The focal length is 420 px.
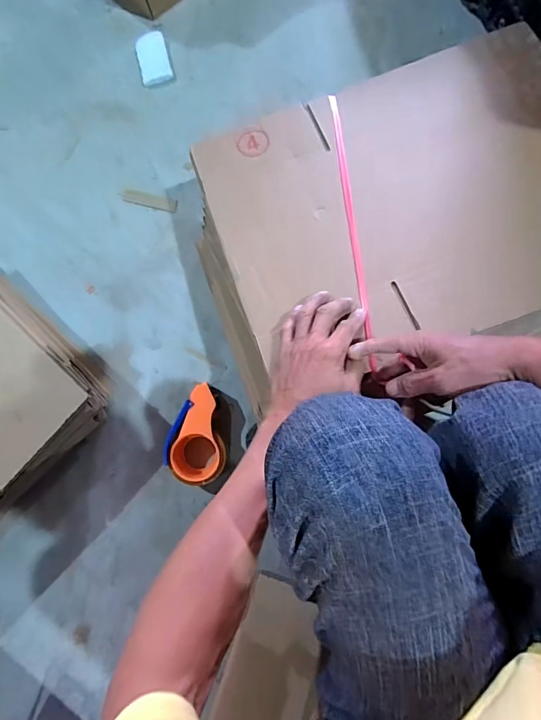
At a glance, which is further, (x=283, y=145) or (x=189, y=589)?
(x=283, y=145)

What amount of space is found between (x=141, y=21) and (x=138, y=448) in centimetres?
84.2

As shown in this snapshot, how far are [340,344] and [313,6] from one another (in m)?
0.779

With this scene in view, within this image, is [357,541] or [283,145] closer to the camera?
[357,541]

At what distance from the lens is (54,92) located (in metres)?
0.842

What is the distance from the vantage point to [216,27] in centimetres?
84.1

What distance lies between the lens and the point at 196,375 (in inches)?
29.02

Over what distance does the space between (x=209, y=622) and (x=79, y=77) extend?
984mm

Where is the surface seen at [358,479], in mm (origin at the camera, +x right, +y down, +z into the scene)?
(48, 65, 230)

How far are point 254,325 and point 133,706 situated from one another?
1.250ft

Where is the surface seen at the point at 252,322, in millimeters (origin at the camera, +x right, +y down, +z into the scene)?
(-23, -48, 538)

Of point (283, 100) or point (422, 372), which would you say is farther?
point (283, 100)

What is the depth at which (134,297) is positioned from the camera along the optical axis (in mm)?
766

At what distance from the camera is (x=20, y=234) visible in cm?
77.8

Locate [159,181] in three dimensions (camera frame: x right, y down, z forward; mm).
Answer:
(-209, -338, 803)

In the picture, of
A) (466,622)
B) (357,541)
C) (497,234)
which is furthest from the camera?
(497,234)

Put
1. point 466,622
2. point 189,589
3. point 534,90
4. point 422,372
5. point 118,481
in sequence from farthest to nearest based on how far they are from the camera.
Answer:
point 118,481 > point 534,90 > point 422,372 > point 189,589 > point 466,622

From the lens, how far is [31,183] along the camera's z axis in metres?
0.800

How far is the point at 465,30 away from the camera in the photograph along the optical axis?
2.651ft

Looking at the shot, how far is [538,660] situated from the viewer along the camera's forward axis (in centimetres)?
28.3

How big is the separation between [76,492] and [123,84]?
0.779 m

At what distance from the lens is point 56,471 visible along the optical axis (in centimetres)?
71.7

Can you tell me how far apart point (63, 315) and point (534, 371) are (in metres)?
0.726
